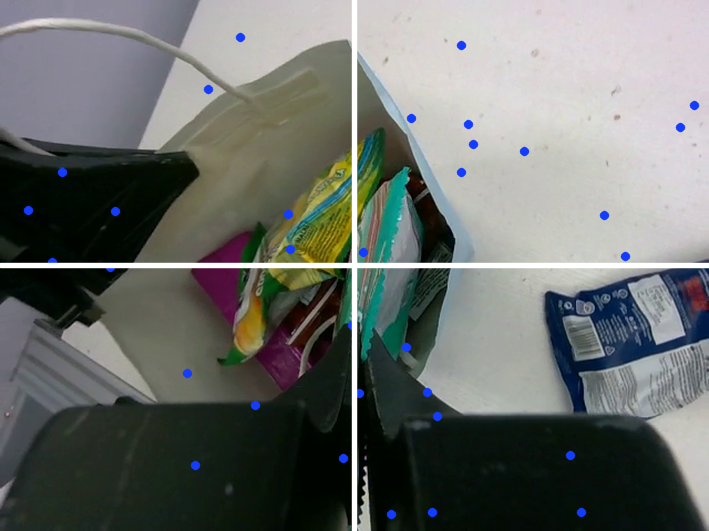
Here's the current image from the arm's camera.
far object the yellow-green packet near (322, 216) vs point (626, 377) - Point (626, 377)
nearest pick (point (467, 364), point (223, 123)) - Point (223, 123)
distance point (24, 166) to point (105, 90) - 51.1 centimeters
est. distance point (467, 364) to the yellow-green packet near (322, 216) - 27.5 centimeters
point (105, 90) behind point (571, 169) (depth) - 15.2 centimeters
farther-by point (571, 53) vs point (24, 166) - 27.7 centimeters
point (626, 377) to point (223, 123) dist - 36.1 centimeters
